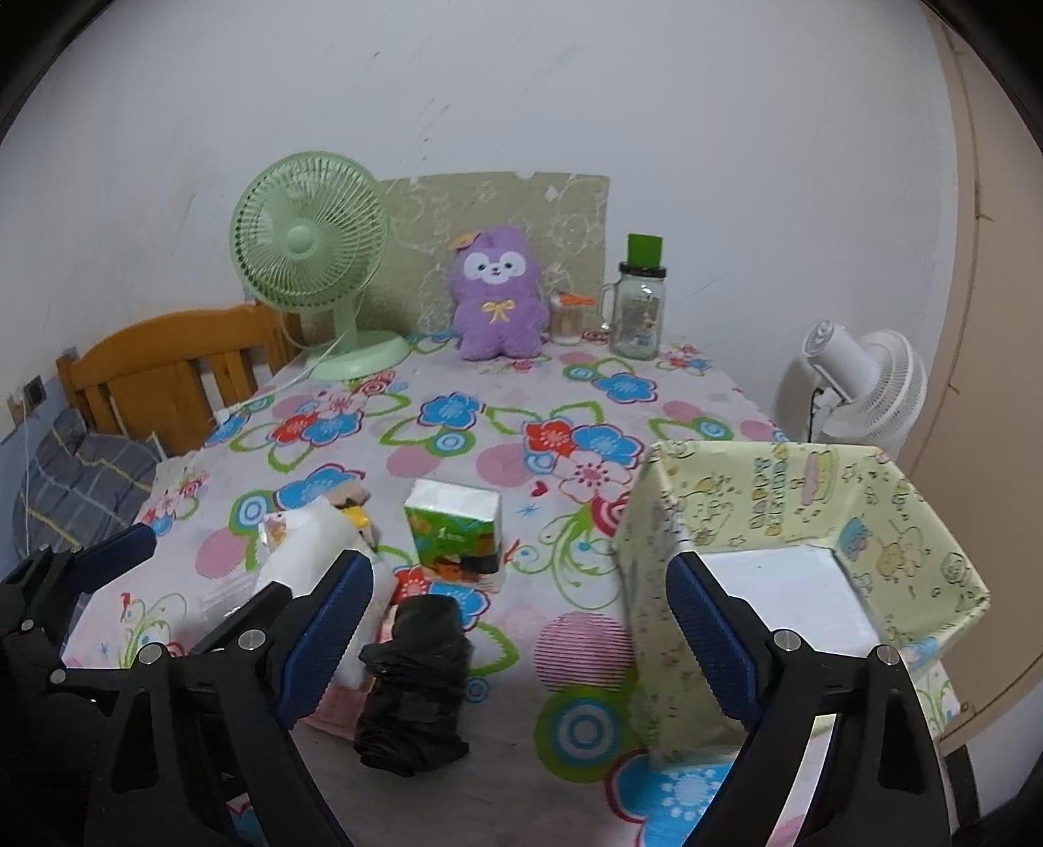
Operator: Does the green pack at (454, 528) have a width larger than 0.1 m? Return a boolean.
Robot: false
Operator: Depth estimate for the yellow patterned box at (783, 496), please.
Robot: The yellow patterned box at (783, 496) sits about 0.223 m away.
Operator: For this image, determine the depth of the green pack at (454, 528).
Robot: About 0.217 m.
